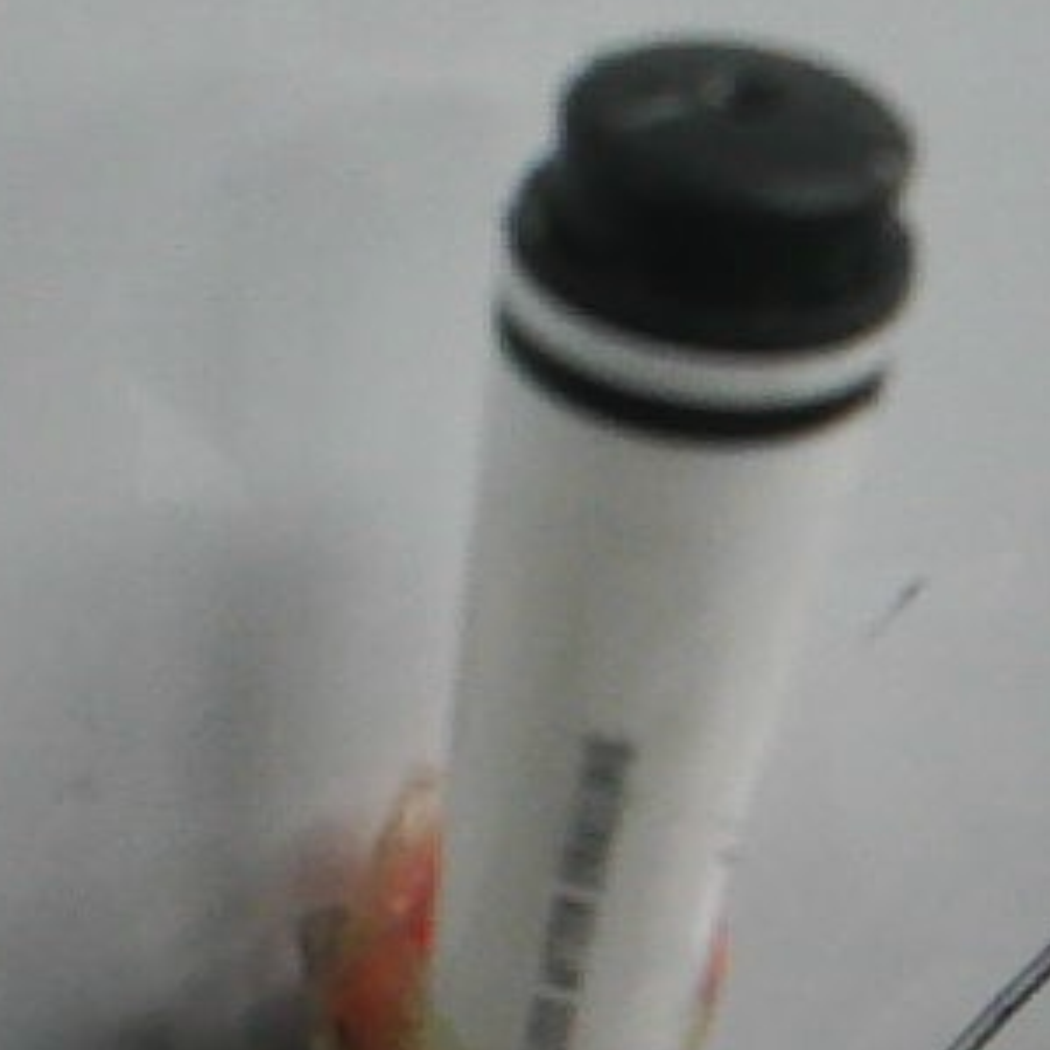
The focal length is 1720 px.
grip width for the black cap at pixel [715, 190] (cm): 1.4
